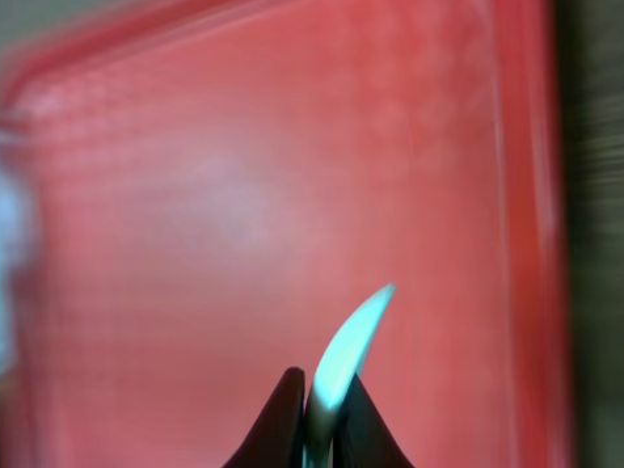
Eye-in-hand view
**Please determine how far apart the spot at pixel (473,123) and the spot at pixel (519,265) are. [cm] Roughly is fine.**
roughly 5 centimetres

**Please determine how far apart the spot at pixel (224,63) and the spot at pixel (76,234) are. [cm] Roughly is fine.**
roughly 14 centimetres

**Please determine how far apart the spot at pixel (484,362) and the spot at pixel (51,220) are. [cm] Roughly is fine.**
roughly 26 centimetres

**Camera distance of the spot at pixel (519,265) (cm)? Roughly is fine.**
15 centimetres.

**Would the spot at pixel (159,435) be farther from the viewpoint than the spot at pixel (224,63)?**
yep

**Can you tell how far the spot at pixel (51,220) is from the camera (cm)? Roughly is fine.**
Close to 27 centimetres.

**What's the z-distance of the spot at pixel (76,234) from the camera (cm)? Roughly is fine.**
26 centimetres.

